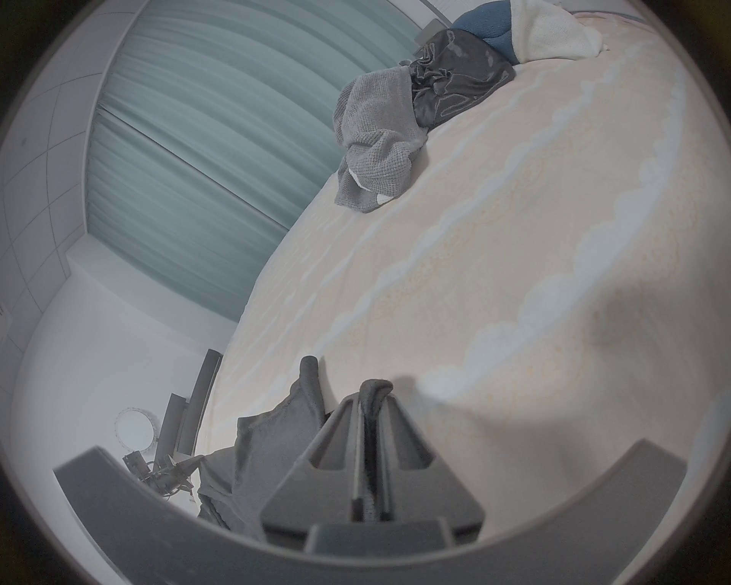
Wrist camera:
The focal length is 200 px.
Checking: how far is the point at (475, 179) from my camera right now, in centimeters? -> 11.4 centimeters.
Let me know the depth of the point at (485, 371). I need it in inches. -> 2.5 inches.
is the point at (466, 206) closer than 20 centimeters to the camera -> Yes.
